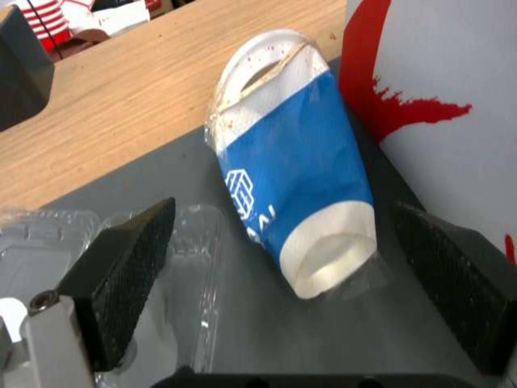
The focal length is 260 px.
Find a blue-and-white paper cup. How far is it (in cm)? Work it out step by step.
Pixel: (293, 161)
Edges: (228, 191), (355, 136)
Size in the image = √((355 - 228)² + (191 - 136)²) = 138 px
True size ≈ 8.8 cm
Depth = focal length × true size / size in the image = 260 × 8.8 / 138 = 16.6 cm
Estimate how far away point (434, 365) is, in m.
0.146
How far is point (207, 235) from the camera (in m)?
0.208
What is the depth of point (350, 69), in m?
0.219
